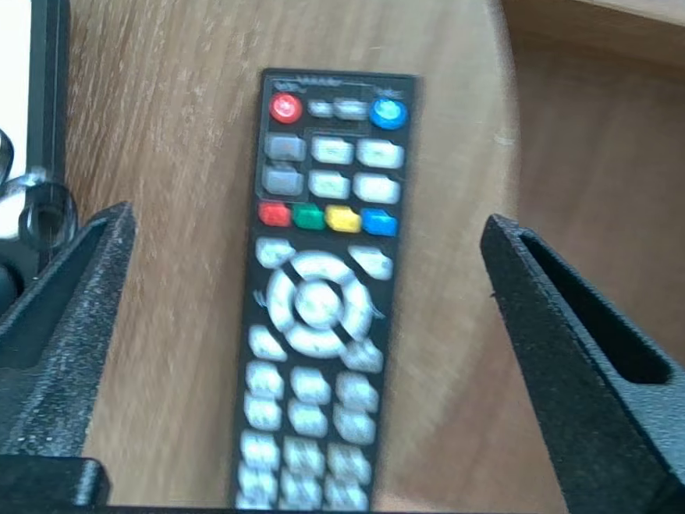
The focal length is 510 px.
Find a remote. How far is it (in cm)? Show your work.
Pixel: (333, 132)
Opposite edges: (246, 284), (391, 298)
Size in pixels = √((391 − 246)² + (298 − 284)²) = 146 px
True size ≈ 4.8 cm
Depth = focal length × true size / size in pixels = 510 × 4.8 / 146 = 16.8 cm
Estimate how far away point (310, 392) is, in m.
0.171
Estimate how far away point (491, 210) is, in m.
0.173
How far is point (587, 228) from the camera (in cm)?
25.5
